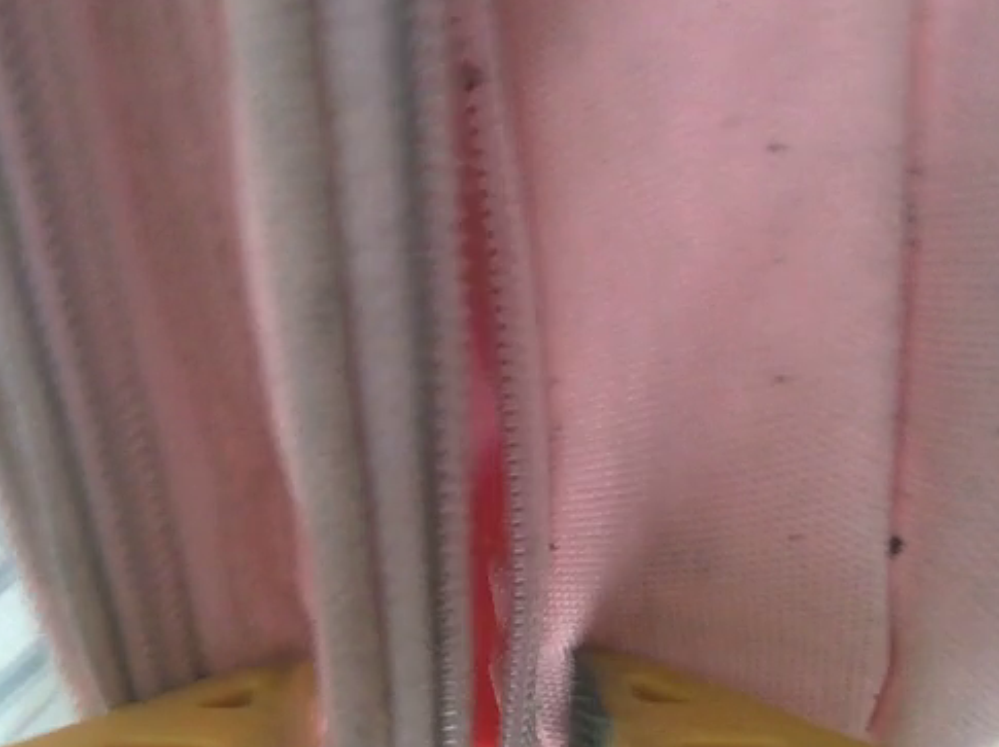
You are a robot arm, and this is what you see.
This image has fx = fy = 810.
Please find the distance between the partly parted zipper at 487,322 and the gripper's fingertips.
1.8 inches from the fingertips.

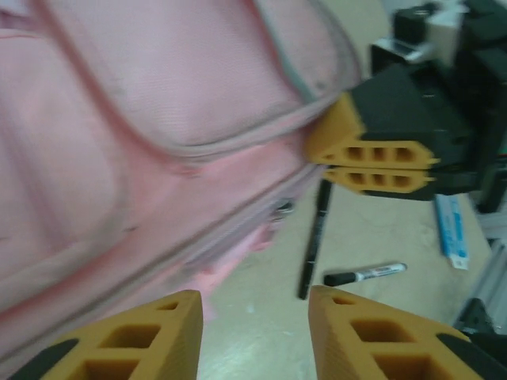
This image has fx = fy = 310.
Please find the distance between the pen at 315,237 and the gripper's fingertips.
9.0 inches from the fingertips.

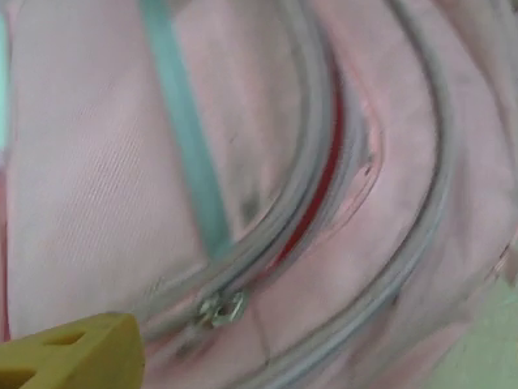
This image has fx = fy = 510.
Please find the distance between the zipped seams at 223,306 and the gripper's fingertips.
2.3 inches from the fingertips.

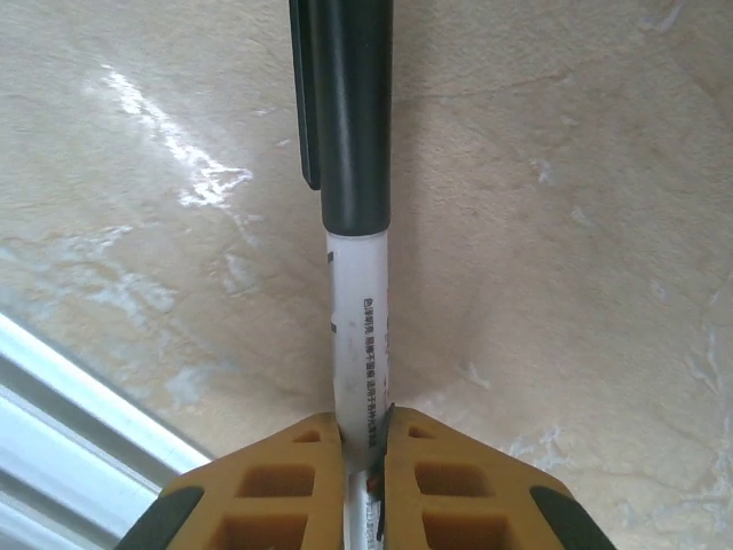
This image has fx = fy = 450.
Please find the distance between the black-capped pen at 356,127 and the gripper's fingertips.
2.4 inches from the fingertips.

